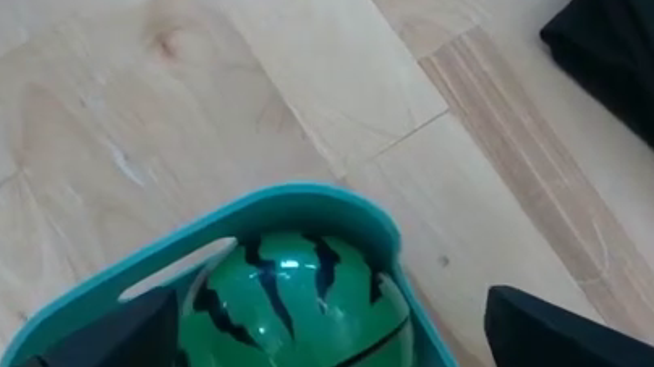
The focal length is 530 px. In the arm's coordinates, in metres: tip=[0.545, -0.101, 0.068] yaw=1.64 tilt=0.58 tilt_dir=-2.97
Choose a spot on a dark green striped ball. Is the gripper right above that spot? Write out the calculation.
Dark green striped ball: at (293, 351)
Going straight down, the gripper lands at: (337, 315)
Offset right in the picture ≈ -0.008 m
Offset up in the picture ≈ -0.006 m
Picture right, in the arm's axes = (cos(yaw), sin(yaw)) = (cos(1.64), sin(1.64)) = (-0.069, 0.998)
Picture up, in the arm's axes = (-sin(yaw), cos(yaw)) = (-0.998, -0.069)
Move = offset right * picture right + offset up * picture up = -0.008 * (-0.069, 0.998) + (-0.006) * (-0.998, -0.069) = (0.007, -0.008) m
Target = tip + move = (0.545, -0.101) + (0.007, -0.008) = (0.552, -0.109) m
Length of the move = sqrt(0.007^2 + (-0.008)^2) = 0.011 m
Lined up (within 0.02 m)? 0.011 < 0.02, so yes
